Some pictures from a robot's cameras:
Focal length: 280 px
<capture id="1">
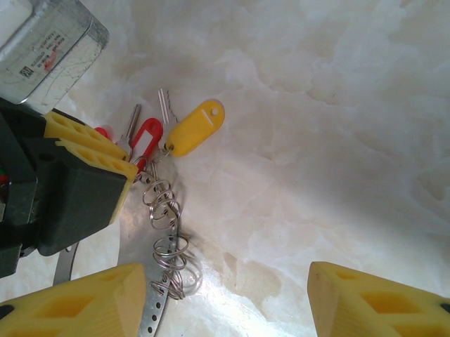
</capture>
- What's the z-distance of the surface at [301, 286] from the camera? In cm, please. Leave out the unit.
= 15.4
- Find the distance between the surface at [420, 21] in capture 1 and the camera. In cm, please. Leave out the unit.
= 14.1
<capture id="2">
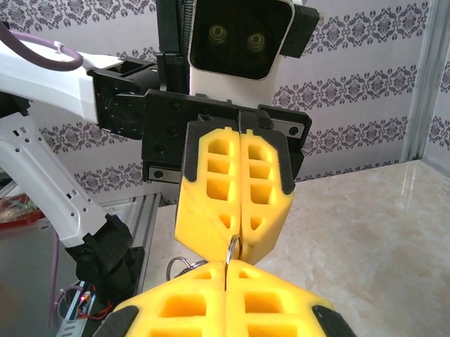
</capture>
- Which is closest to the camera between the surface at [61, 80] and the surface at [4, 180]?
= surface at [61, 80]
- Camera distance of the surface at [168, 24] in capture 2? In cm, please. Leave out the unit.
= 21.1
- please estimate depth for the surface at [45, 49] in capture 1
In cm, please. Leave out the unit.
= 9.3
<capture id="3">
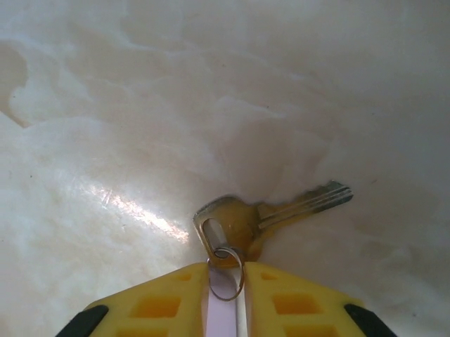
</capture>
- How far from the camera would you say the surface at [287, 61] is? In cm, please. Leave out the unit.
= 8.3
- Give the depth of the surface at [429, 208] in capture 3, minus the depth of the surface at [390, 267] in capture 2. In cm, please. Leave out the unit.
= -37.4
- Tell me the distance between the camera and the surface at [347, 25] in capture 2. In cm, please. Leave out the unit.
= 62.5
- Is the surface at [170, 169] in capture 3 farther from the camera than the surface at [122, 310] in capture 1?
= Yes.
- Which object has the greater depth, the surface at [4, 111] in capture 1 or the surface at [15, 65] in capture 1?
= surface at [4, 111] in capture 1
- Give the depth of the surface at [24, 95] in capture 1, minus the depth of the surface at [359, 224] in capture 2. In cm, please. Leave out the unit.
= -45.9
